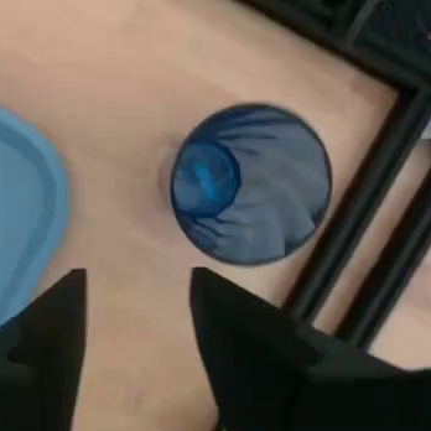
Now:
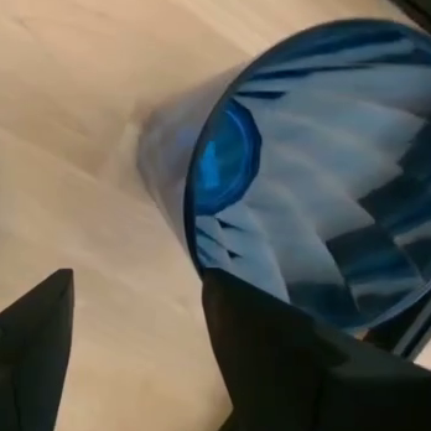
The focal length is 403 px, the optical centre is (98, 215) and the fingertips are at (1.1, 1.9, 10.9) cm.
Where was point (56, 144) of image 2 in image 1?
[116, 160]
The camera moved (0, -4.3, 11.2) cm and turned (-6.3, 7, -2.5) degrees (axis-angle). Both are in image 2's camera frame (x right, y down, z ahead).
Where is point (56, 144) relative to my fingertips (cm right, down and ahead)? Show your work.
In image 1: (116, 160)
Lens distortion: small
With the camera's turn undone = (116, 160) rotated by (6.3, -7, 2.5) degrees = (70, 114)
Shift in y = 114 - 144 = -30 px
Pixels from centre = 114 - 215 = -101 px
Depth = (focal length * move down - pixels from centre * move ahead) / shift = (403 * (-4.3) - (-101) * 11.2) / (-30) = (-1732.9 - (-1131.2)) / (-30) = -601.7 / (-30) = 20.1 cm
Right of the camera = (x - centre x) * depth / focal length = (56 - 98) * 20.1 / 403 = -2.1 cm
Down from the camera = (y - centre y) * depth / focal length = (144 - 215) * 20.1 / 403 = -3.5 cm
Offset = (right, down, depth) - fingertips = (-2.1, -3.5, 20.1) - (1.1, 1.9, 10.9) = (-3.2, -5.4, 9.2) cm
If I closed now, would that point be between the fingertips? no
